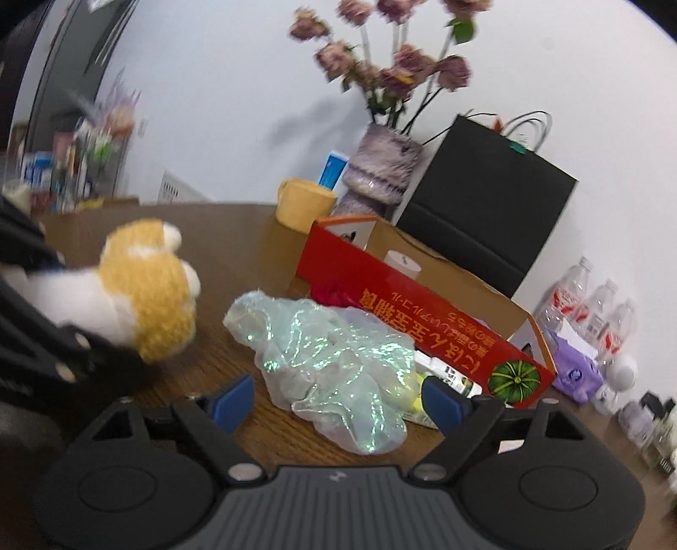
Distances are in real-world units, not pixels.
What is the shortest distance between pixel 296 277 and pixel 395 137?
0.360 metres

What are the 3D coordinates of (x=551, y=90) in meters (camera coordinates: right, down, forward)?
(0.457, -0.463, 0.438)

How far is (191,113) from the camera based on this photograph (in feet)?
3.108

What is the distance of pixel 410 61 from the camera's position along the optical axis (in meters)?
0.393

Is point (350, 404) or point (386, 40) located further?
point (386, 40)

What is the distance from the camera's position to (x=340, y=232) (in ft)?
1.410

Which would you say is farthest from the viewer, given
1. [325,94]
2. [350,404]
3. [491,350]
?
[325,94]

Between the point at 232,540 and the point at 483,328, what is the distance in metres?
0.311

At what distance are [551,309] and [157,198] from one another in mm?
1415

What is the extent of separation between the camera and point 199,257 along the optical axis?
0.321 metres

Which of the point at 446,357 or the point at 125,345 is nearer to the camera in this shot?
the point at 125,345

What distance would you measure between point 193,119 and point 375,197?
87.3cm

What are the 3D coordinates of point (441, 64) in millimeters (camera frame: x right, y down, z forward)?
(177, -414, 402)

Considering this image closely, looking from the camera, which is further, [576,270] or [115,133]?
[115,133]

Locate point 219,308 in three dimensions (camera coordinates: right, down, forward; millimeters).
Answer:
(-104, 3, 262)

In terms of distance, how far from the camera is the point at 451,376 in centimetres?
27.7

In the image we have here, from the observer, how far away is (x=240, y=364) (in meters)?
0.217

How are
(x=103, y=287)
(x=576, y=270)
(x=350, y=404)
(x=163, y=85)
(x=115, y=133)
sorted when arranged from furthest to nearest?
(x=115, y=133)
(x=163, y=85)
(x=576, y=270)
(x=350, y=404)
(x=103, y=287)

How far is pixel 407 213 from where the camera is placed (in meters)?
0.556

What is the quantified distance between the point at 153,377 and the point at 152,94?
1600 millimetres

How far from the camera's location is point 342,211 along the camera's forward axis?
0.636 meters

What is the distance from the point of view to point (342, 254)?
34.5 cm

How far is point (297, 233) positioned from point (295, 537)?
505 millimetres
